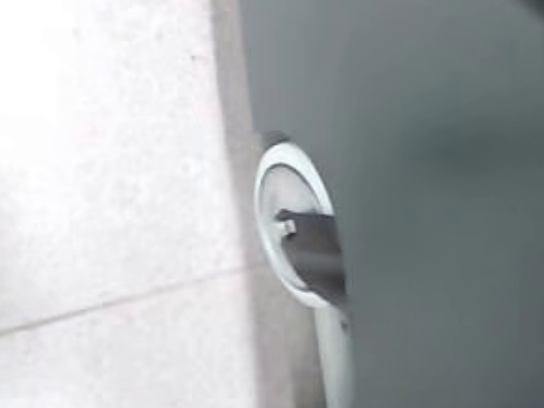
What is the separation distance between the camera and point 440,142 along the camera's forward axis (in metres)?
0.30

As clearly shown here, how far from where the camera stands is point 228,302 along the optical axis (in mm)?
558

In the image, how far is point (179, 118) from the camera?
55.5 centimetres

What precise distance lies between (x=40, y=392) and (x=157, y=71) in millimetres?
275

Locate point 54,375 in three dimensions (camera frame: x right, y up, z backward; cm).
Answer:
(-16.1, -13.0, -50.1)

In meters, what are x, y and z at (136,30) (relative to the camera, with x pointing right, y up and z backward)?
(-0.118, 0.156, -0.548)

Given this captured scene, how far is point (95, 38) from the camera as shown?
0.53 meters

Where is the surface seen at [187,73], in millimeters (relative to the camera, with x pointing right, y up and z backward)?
(-76, 122, -562)

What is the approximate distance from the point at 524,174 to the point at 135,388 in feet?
1.27

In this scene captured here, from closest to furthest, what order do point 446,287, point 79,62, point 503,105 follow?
point 503,105
point 446,287
point 79,62

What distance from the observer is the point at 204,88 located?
0.57 m

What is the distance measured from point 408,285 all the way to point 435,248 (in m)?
0.04

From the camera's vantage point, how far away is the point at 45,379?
19.62 inches

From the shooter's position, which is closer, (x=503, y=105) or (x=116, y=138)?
(x=503, y=105)

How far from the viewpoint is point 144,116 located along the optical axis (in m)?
0.54

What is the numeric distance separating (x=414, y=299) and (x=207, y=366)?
0.27 meters

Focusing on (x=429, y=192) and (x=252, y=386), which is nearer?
(x=429, y=192)

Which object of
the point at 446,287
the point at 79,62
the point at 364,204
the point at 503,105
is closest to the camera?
the point at 503,105

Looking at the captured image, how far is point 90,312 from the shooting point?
1.686ft

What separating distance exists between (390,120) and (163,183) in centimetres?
26.5

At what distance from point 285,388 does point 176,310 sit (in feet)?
0.43

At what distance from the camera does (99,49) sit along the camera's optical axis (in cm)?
53.4

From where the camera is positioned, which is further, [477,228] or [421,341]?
[421,341]
